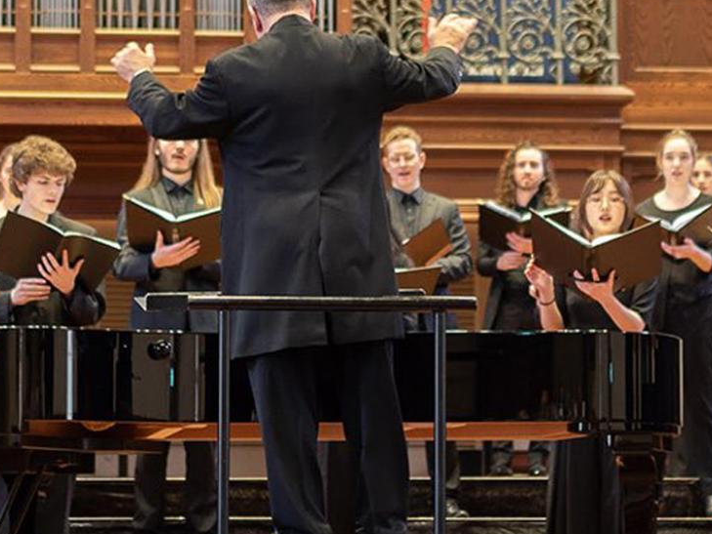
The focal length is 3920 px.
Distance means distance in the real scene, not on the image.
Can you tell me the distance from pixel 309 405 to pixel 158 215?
2.97 meters

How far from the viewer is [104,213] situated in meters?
16.4

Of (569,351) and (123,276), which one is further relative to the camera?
(123,276)

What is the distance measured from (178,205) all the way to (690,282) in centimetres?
194

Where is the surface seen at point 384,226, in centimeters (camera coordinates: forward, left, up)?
(898, -6, 9)

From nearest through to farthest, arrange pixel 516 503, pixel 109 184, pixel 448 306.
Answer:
pixel 448 306 → pixel 516 503 → pixel 109 184

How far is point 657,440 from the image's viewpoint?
9.72 meters

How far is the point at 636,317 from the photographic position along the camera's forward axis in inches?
435

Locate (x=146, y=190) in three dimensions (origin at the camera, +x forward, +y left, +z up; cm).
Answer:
(1274, 68, 25)

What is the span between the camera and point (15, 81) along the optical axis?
1589 centimetres

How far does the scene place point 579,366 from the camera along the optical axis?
9.51m

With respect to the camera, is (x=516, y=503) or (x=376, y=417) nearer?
(x=376, y=417)

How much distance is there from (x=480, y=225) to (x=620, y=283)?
226 centimetres

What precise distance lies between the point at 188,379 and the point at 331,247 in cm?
71

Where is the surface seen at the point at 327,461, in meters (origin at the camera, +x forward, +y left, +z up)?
(11.92, 0.09, -0.59)

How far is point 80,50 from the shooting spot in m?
16.0

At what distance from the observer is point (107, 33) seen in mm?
16090

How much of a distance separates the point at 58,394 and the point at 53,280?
1712 millimetres

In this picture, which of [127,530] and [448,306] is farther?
[127,530]

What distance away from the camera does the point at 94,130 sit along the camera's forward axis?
16.0 metres

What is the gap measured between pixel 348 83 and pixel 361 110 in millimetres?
83

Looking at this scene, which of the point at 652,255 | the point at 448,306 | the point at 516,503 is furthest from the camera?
the point at 516,503

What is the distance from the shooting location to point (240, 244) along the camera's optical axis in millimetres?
8848
